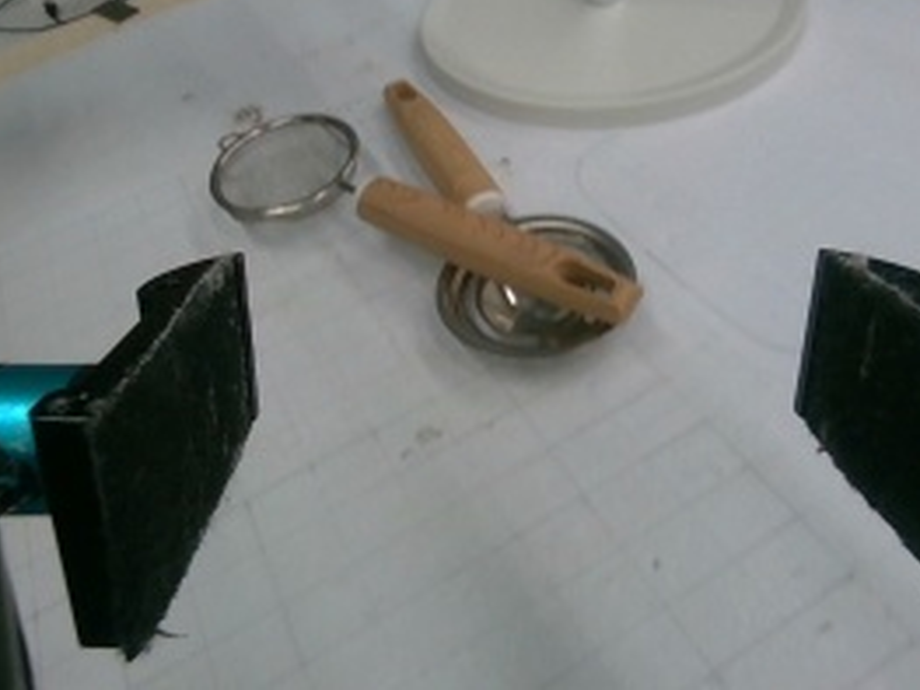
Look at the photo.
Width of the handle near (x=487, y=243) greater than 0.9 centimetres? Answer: yes
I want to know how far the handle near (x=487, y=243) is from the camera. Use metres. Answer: 0.276
